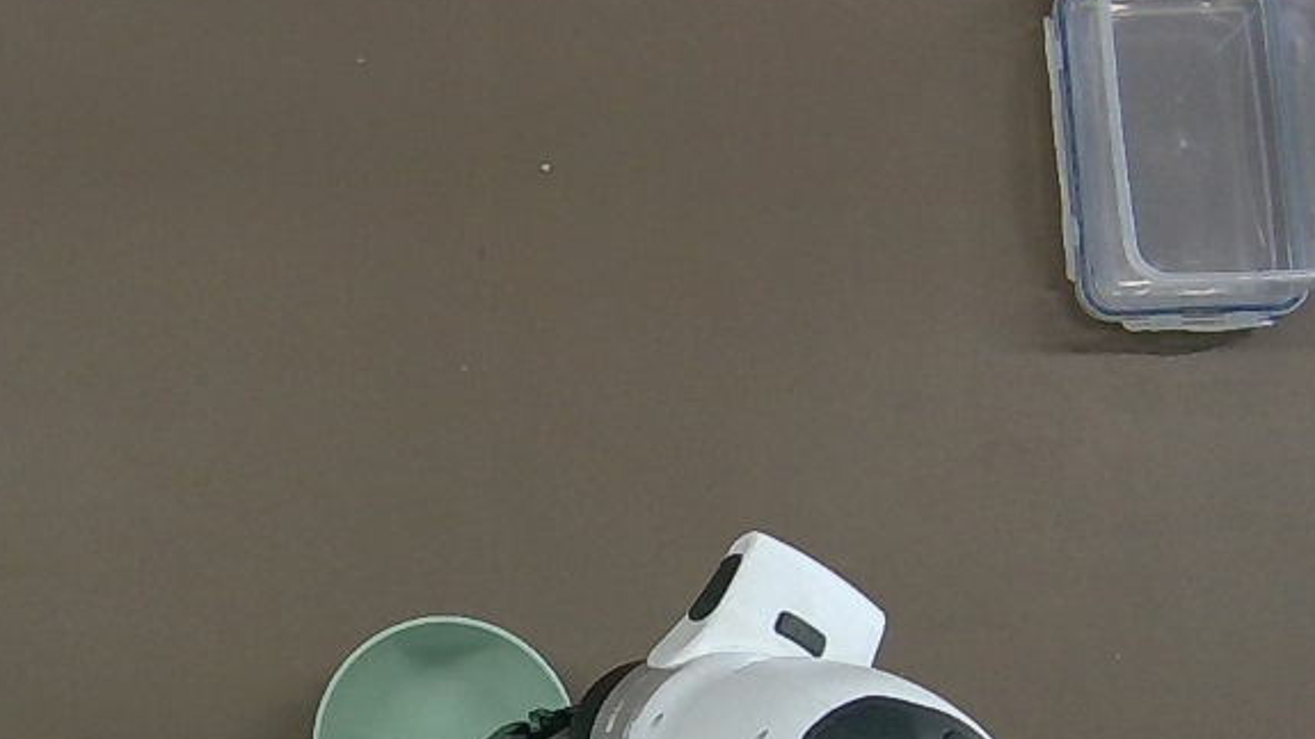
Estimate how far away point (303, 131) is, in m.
0.889
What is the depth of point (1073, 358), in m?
0.878
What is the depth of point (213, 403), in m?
0.875
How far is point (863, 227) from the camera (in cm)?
88.3
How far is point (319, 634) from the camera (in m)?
0.853
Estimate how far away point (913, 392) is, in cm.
87.7
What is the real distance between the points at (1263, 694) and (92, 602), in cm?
63.8
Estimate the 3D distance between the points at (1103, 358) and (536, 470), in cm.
32.4
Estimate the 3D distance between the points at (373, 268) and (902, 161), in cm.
30.5
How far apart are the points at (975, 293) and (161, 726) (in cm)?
51.2
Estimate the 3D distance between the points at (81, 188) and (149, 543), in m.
0.207
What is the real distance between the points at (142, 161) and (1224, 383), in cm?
62.0
